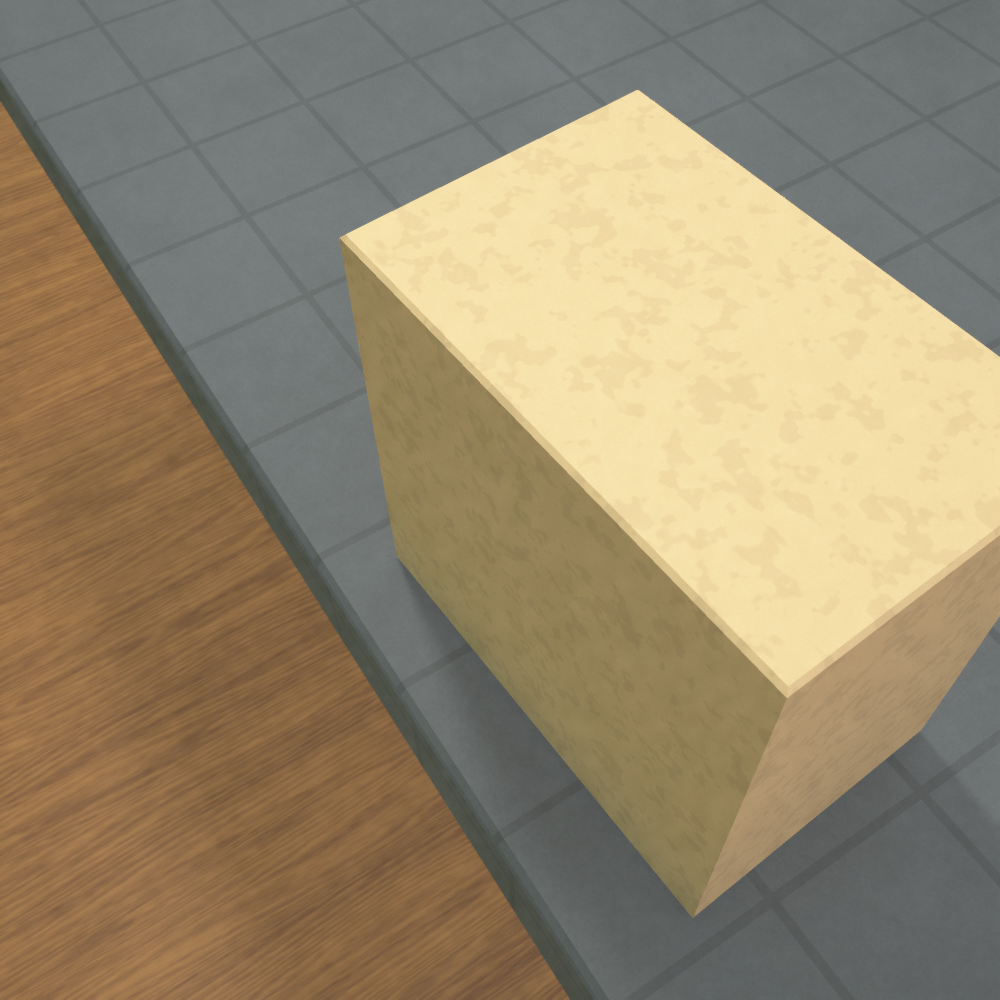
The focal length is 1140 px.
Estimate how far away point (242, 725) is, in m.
1.13
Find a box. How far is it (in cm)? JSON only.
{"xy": [680, 477], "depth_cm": 15.1}
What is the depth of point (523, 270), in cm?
17.4
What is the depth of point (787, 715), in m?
0.14
